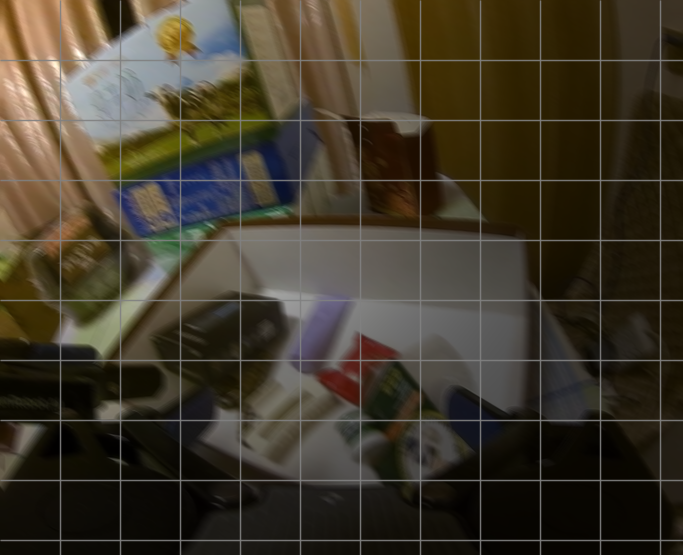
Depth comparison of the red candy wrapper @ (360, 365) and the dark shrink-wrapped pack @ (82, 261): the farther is the dark shrink-wrapped pack.
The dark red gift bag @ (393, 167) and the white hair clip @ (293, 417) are 13 inches apart.
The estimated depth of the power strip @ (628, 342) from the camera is 19 inches.
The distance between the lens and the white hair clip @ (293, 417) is 12 inches.
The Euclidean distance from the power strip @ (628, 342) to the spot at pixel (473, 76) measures 21 inches.
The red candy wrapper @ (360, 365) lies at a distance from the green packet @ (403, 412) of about 3 inches.
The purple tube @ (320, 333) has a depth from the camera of 14 inches.
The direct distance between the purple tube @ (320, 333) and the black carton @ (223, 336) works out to 4 inches.
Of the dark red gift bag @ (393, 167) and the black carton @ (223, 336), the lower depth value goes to the black carton.
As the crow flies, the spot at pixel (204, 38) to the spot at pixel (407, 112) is 16 inches.
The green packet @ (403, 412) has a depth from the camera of 10 inches.
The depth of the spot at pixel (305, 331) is 15 inches.
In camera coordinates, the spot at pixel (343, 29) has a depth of 31 inches.
